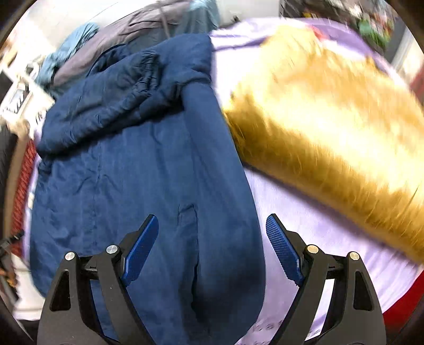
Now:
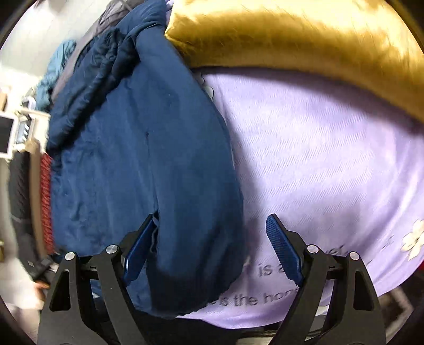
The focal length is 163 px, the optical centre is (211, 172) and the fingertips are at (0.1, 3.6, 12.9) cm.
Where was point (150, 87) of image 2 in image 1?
[186, 155]
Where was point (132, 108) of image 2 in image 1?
[158, 164]
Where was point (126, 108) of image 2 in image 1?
[148, 159]
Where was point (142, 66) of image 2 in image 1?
[180, 123]
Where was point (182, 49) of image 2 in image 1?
[239, 145]
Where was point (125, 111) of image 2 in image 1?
[147, 161]
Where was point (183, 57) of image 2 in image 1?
[235, 147]
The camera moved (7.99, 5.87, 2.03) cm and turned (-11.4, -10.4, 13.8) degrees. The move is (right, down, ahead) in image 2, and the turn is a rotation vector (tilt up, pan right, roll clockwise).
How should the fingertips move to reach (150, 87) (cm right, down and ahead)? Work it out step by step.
Match in image 1: (186, 155)
Lens distortion: too large to triangulate
Depth by eye ~ 19.2 cm
Right of the camera ~ -8.4 cm
Down from the camera ~ -11.7 cm
Offset = (right, down, depth) - fingertips = (-8.4, -11.7, 19.2) - (0.1, 3.6, 12.9) = (-8.5, -15.3, 6.3) cm
Is that point where the fingertips would close? no
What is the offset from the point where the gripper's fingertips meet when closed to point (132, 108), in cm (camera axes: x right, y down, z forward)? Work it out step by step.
Match in image 1: (158, 164)
Lens distortion: too large to triangulate
Depth by eye ~ 20.9 cm
Right of the camera ~ -11.7 cm
Down from the camera ~ -9.5 cm
Offset = (right, down, depth) - fingertips = (-11.7, -9.5, 20.9) - (0.1, 3.6, 12.9) = (-11.8, -13.1, 8.0) cm
Is that point where the fingertips would close? no
